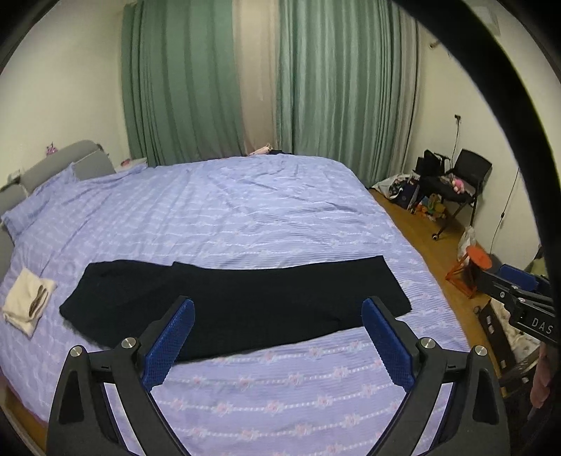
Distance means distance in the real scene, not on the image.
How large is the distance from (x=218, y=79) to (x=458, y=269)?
2.605m

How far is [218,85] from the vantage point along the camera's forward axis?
162.1cm

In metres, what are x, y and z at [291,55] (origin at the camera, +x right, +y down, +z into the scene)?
(0.119, -1.714, 1.472)

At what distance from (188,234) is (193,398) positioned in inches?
19.53

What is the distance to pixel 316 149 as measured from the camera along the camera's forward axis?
2046 mm

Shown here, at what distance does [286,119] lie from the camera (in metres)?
1.881

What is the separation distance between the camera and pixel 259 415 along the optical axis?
0.267m

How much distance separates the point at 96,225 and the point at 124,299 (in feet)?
1.753

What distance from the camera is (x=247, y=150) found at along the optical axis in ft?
6.734

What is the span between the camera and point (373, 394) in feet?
0.957

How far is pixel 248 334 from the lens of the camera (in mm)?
397

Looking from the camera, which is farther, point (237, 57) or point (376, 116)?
point (376, 116)

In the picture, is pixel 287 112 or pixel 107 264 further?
pixel 287 112

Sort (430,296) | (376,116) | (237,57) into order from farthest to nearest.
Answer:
1. (376,116)
2. (237,57)
3. (430,296)

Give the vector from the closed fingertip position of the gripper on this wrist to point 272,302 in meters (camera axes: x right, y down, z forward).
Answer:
(-0.014, 0.108, 0.334)

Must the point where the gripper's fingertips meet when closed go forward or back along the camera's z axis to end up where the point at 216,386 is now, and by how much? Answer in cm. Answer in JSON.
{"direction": "forward", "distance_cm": 17.3}

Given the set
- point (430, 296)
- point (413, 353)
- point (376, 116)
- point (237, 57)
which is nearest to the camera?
point (413, 353)

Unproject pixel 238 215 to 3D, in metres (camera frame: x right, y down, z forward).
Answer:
(-0.142, -0.082, 0.749)

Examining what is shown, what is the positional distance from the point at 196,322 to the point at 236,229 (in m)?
0.342

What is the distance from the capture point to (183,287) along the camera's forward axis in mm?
480

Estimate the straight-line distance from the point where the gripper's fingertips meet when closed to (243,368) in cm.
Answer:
29.7

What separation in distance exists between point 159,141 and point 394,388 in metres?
2.578

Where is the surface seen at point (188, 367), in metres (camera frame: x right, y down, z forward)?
(-0.170, 0.241, 0.323)

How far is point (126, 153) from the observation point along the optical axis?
6.452 ft

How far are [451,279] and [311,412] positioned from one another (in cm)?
149.8

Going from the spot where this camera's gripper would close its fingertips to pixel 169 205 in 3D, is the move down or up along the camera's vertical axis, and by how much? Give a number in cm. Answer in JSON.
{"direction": "up", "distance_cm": 17.2}

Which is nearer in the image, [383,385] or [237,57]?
[383,385]
